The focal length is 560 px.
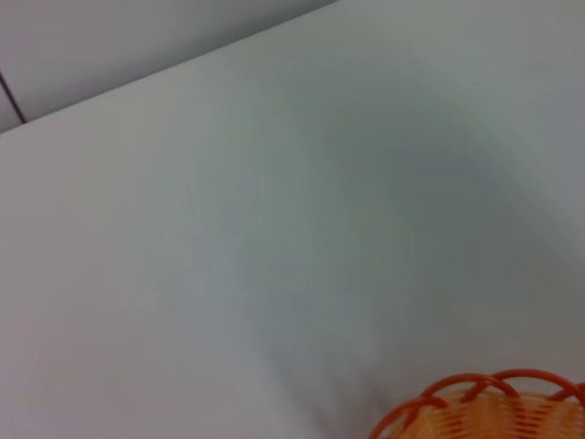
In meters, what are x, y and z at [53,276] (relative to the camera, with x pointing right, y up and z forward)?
(-0.120, -0.028, 0.291)

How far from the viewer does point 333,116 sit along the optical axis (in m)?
0.348

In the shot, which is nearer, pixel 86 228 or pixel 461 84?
pixel 86 228

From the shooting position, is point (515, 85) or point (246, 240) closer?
point (246, 240)

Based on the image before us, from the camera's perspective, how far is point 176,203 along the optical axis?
314 millimetres

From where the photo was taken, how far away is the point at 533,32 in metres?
0.389

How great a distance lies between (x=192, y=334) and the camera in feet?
0.911

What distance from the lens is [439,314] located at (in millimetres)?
288

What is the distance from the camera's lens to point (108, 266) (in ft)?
0.965

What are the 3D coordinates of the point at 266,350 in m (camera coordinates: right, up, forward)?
(-0.010, -0.063, 0.275)

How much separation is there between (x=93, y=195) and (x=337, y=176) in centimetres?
13.9

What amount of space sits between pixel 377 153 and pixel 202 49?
0.491 ft

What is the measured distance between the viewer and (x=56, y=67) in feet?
1.137

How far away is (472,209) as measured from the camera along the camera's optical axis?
31.8 centimetres

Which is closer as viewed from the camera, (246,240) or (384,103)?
(246,240)

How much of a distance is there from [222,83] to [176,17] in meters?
0.053

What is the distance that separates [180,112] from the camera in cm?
34.6

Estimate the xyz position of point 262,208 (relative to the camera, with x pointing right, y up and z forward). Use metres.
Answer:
(-0.013, 0.008, 0.314)

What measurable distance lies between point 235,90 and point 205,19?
58 mm

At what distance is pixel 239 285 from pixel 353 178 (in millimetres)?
93

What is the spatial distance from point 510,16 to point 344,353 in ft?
0.897
